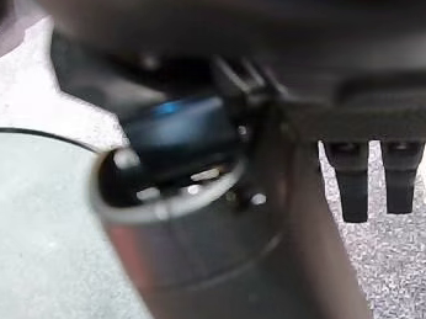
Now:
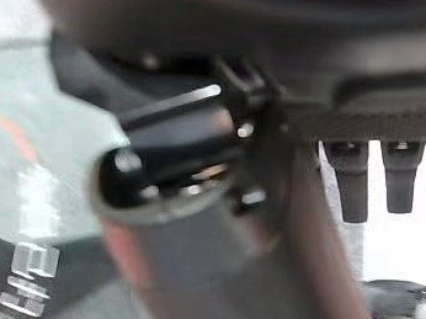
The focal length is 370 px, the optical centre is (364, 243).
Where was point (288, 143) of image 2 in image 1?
on the gripper
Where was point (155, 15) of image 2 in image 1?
on the gripper
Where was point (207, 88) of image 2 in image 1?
moved
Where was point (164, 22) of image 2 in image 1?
on the gripper
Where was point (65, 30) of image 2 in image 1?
on the gripper
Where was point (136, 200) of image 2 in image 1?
on the gripper
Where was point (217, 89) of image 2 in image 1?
moved
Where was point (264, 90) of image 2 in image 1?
on the gripper
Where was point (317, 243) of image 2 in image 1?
on the gripper
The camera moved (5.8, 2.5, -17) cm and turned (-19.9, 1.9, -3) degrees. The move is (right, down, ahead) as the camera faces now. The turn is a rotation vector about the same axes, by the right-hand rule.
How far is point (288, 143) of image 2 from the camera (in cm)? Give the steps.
In image 1: it moves with the camera, so can't triangulate
Estimated depth: about 5.8 cm
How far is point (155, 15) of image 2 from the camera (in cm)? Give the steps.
In image 1: it moves with the camera, so can't triangulate
Estimated depth: about 4.1 cm
